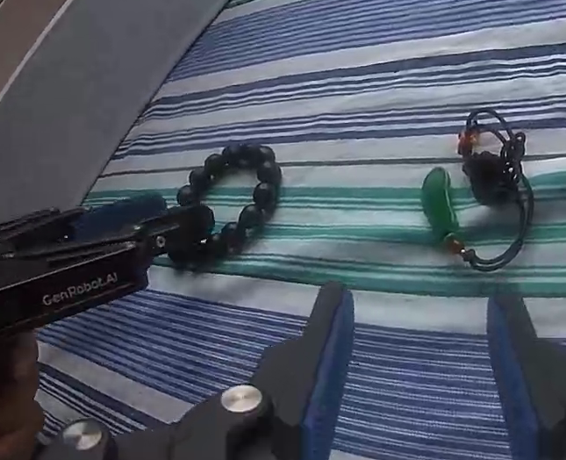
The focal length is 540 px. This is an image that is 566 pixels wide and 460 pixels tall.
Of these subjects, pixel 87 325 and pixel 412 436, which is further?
pixel 87 325

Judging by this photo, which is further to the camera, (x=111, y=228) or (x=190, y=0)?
(x=190, y=0)

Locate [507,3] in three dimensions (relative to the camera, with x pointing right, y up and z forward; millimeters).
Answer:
(109, 112, 233)

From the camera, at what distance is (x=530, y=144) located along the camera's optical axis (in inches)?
7.83

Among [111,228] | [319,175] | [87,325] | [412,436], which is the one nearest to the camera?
[412,436]

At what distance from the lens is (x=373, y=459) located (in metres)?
0.19

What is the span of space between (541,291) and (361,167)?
10.5 cm

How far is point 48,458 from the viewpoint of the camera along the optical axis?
0.231ft

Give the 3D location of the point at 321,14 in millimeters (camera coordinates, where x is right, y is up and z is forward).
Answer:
(21, 133, 317)

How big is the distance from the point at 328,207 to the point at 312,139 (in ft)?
0.14

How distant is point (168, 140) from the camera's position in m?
0.35

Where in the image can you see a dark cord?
[486,173]

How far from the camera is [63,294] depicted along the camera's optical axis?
19.5cm

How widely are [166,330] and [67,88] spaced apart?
185 millimetres

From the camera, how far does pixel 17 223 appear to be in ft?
0.92

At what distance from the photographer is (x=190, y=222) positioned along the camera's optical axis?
10.63 inches

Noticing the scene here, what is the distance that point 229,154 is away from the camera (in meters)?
0.30
